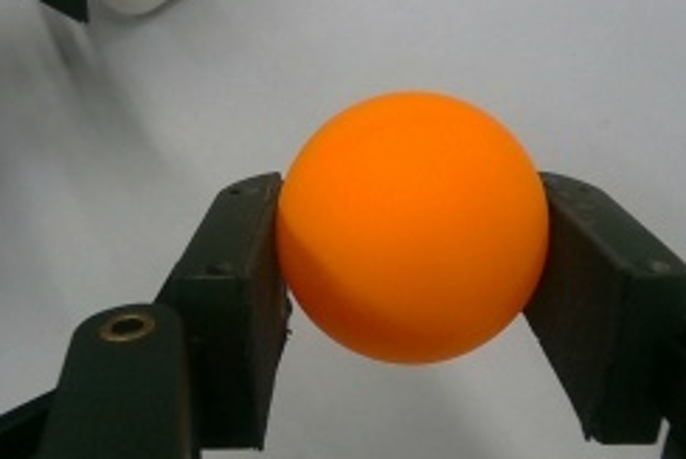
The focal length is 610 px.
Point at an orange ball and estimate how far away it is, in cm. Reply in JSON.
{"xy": [414, 212], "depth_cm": 8.5}
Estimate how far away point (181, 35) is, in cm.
29.2
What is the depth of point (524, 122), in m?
0.214
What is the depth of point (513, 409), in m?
0.169
